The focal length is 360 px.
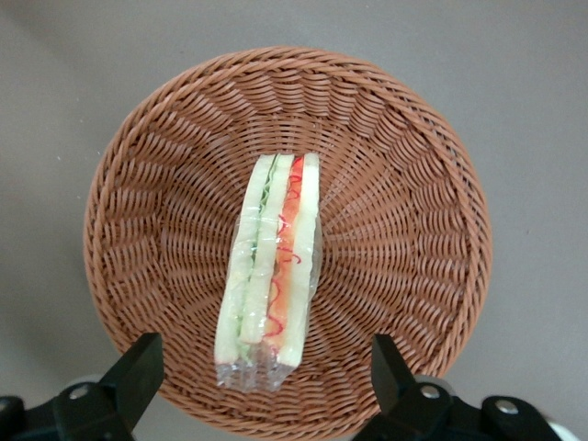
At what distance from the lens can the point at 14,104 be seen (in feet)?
0.977

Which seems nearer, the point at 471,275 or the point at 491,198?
the point at 471,275

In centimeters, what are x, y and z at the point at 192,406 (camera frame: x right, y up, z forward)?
(-8.3, -14.4, 28.1)

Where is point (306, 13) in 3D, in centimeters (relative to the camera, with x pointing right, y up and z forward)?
(0.8, 16.5, 27.6)

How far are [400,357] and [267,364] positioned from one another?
0.289 feet

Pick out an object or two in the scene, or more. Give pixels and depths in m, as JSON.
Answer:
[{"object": "basket", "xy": [184, 129], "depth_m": 0.265}, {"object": "wrapped triangular white-bread sandwich", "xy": [271, 267], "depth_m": 0.210}]

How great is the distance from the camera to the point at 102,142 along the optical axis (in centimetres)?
30.1

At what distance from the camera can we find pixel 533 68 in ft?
0.903

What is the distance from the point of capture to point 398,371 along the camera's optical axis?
11.6 centimetres

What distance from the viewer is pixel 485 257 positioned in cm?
24.6

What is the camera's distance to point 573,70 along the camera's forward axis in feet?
0.899

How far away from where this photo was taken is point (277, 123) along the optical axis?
0.917 ft

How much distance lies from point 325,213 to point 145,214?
0.146 m

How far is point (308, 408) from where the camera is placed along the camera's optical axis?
0.291 meters

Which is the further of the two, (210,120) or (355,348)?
(355,348)

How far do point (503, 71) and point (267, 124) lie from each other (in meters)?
0.189

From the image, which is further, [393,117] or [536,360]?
[536,360]

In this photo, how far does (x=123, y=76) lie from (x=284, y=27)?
13.7 centimetres
